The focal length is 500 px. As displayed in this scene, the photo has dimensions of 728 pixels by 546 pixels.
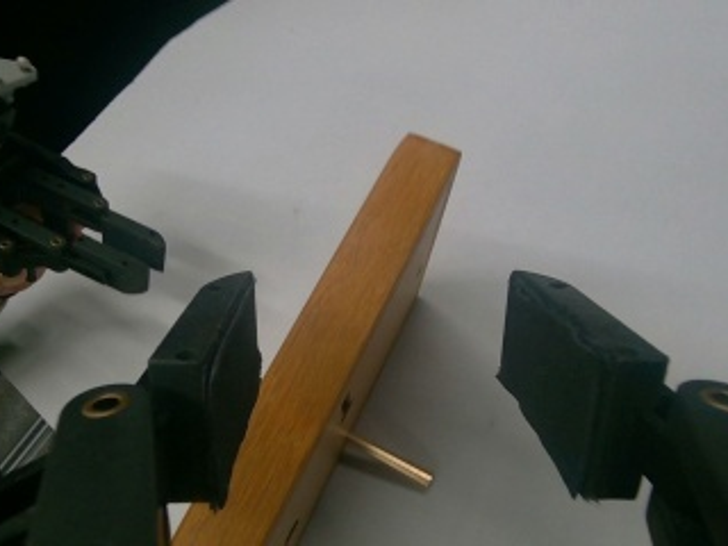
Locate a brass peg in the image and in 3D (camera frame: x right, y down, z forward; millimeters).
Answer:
[385,462], at (9, 85, 223)

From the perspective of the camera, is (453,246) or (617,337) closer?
(617,337)

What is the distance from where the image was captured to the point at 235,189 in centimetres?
38.1

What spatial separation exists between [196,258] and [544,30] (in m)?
0.295

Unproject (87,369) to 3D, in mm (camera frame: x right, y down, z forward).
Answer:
(-188, 66, 325)

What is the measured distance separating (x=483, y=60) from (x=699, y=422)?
34.8 cm

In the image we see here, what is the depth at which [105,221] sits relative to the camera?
0.906 feet

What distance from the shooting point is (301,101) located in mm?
419

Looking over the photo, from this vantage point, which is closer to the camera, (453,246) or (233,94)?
(453,246)

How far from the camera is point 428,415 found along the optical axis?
9.04 inches

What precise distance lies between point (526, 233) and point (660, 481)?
20.9 cm

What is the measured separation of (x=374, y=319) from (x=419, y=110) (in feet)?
0.840

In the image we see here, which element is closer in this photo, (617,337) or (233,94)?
(617,337)

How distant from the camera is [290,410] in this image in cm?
12.1

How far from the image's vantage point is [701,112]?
0.270 meters

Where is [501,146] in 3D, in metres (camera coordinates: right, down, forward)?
(0.084, -0.077, 0.307)

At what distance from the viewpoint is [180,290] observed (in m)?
0.337

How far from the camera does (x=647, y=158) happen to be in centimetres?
26.6
